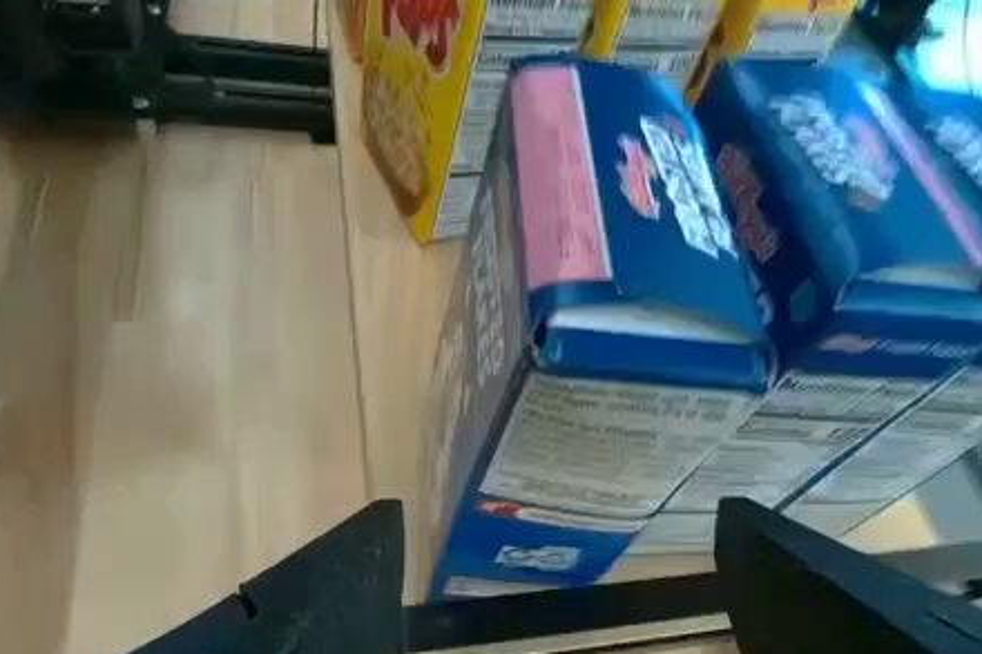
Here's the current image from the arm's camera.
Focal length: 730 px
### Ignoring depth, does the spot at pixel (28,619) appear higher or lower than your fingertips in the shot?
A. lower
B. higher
A

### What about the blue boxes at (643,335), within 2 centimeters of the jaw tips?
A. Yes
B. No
B

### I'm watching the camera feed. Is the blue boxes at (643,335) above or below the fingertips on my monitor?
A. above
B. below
A

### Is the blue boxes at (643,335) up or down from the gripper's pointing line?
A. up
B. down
A

